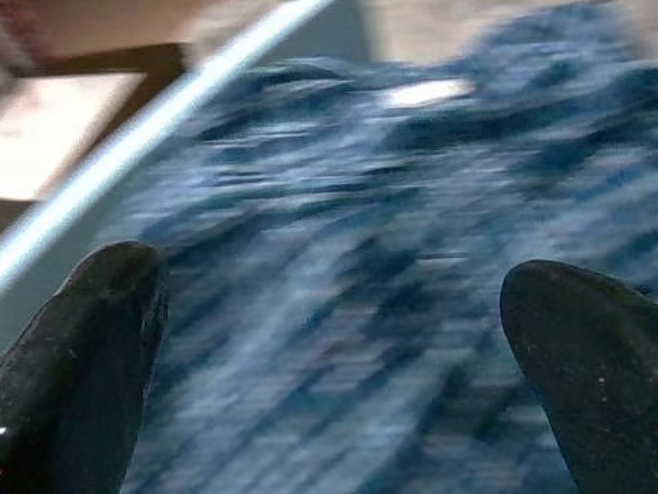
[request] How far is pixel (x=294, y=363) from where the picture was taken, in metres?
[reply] 0.193
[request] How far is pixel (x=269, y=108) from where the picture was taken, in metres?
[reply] 0.251
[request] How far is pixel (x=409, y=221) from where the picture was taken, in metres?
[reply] 0.204
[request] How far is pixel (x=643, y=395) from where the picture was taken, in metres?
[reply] 0.066
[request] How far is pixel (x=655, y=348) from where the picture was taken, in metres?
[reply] 0.067
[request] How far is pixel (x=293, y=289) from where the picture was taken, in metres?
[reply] 0.199
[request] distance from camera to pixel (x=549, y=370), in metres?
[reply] 0.090
